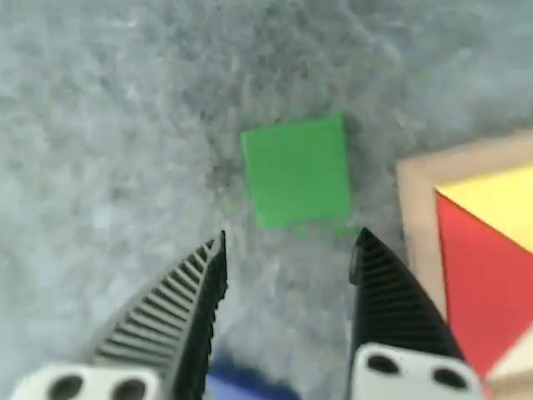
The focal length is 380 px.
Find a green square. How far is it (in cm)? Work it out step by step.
Position in the image: (296, 171)
Endpoints: (248, 181), (347, 166)
Span in pixels = √((347 - 248)² + (181 - 166)²) = 100 px
Actual span ≈ 3.5 cm
Distance from the camera = focal length × actual span / span in pixels = 380 × 3.5 / 100 = 13.3 cm
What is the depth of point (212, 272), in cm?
10.8
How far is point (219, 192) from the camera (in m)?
0.142
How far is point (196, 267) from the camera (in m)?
0.110
